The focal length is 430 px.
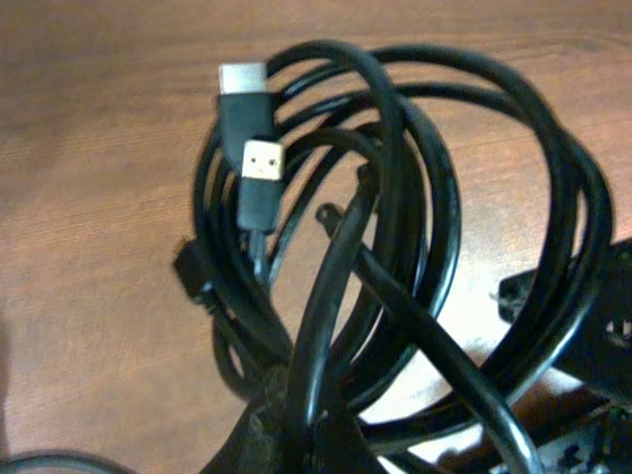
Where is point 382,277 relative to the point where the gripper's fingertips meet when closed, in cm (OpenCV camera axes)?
(1.7, -2.5, -0.2)

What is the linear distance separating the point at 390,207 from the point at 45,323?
9.95 inches

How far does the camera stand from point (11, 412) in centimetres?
25.0

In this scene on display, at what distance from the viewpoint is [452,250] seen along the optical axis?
0.337 ft

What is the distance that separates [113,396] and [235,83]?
0.233 meters

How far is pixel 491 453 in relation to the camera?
35.6cm

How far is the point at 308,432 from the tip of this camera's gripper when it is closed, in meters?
0.028

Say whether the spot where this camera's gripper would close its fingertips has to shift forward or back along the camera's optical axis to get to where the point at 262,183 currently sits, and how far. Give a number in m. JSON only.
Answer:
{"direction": "forward", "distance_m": 0.027}

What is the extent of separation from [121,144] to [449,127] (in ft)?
0.861

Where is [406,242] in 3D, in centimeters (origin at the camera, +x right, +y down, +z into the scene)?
(2.1, 0.1, 10.2)

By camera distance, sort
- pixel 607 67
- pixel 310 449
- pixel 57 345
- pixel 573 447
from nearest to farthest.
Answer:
pixel 310 449
pixel 57 345
pixel 573 447
pixel 607 67

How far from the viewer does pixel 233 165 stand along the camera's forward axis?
0.122 metres

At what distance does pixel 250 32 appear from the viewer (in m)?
0.319

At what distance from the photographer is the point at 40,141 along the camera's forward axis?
267 mm

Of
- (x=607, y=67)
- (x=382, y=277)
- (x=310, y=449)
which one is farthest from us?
(x=607, y=67)

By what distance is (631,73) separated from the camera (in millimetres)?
453

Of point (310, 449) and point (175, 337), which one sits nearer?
point (310, 449)

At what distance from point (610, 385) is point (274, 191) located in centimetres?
9.3

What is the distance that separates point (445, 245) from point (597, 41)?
1.542 feet

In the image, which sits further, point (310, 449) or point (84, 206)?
point (84, 206)

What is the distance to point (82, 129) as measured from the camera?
276mm

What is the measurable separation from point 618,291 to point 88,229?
10.95 inches

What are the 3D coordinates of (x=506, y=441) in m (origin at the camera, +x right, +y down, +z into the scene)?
(0.035, 0.038, 0.079)

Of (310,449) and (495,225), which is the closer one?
(310,449)

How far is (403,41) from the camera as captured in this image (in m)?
0.362

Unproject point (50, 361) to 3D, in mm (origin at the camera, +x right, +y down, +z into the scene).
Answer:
(-164, 77, 259)

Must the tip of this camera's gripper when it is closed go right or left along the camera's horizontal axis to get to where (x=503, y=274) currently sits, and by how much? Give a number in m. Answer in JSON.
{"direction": "right", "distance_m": 0.167}
